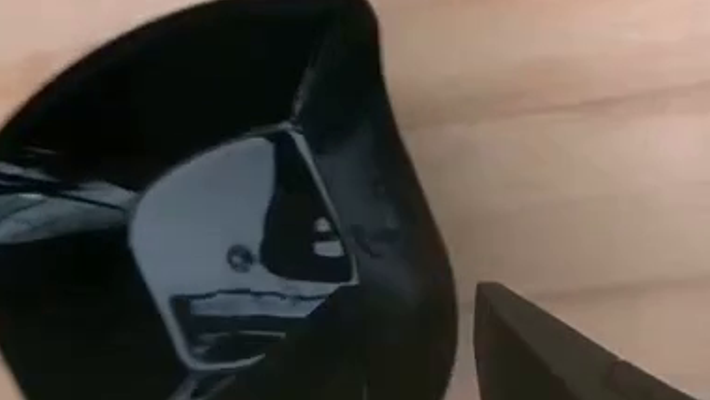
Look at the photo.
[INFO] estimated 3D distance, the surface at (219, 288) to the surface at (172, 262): 1.0 centimetres.
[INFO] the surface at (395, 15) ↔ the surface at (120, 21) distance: 5.6 centimetres.
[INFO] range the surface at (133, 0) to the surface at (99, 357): 7.0 centimetres.
